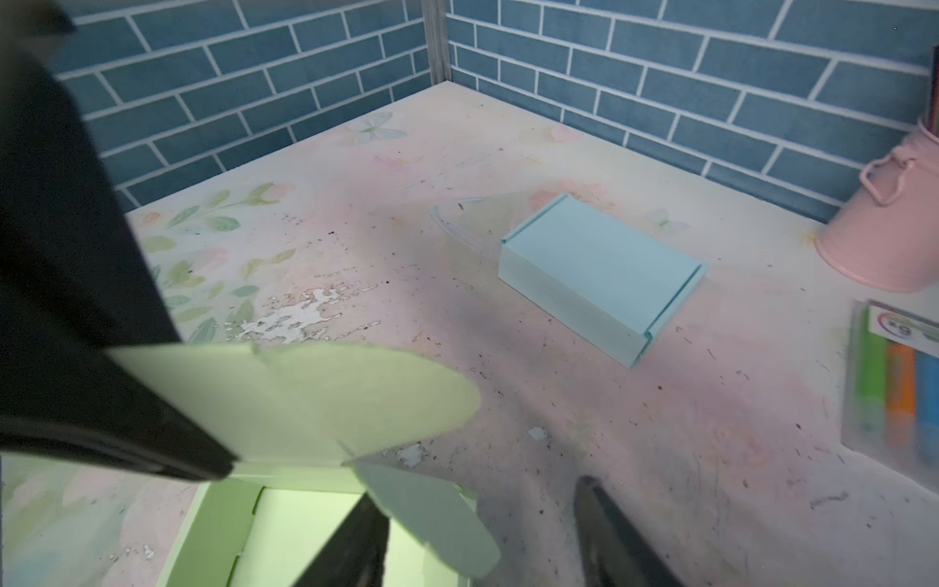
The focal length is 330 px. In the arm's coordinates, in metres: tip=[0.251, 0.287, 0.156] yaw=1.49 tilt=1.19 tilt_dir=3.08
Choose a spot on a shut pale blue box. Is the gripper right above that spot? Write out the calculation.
Shut pale blue box: at (599, 274)
Spot straight below the gripper: (486, 561)
Error right in the image ≈ 0.104 m
Error up in the image ≈ 0.184 m
Image right, in the arm's axes = (cos(yaw), sin(yaw)) = (cos(1.49), sin(1.49)) = (0.081, 0.997)
Image up, in the arm's axes = (-sin(yaw), cos(yaw)) = (-0.997, 0.081)
Move = error right * image right + error up * image up = 0.104 * (0.081, 0.997) + 0.184 * (-0.997, 0.081) = (-0.175, 0.119) m
Target = tip + move = (0.251, 0.287) + (-0.175, 0.119) = (0.076, 0.406) m
Distance to move = sqrt((-0.175)^2 + 0.119^2) = 0.212 m
Lined up (within 0.02 m)? 0.212 >= 0.02, so no
